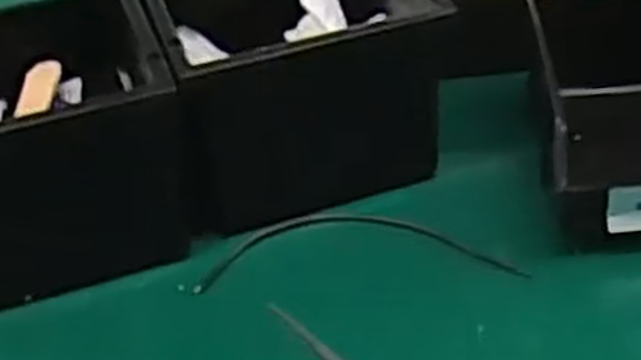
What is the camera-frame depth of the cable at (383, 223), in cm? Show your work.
Opposite edges: (192, 286), (519, 267)
Real size parallel to the image plane ≈ 18.9 cm
Size in the image = √((519 − 192)² + (286 − 267)²) = 328 px
Focal length ≈ 1050 px
Distance from the camera = focal length × real size / size in the image = 1050 × 18.9 / 328 = 60.5 cm
